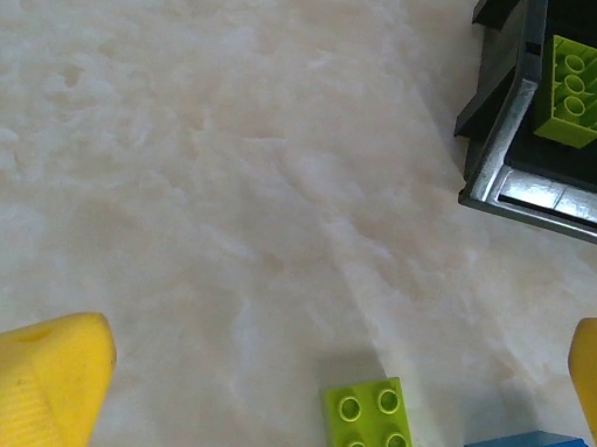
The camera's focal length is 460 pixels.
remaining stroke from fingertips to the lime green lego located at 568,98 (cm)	19
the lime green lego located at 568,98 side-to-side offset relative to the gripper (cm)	right 13
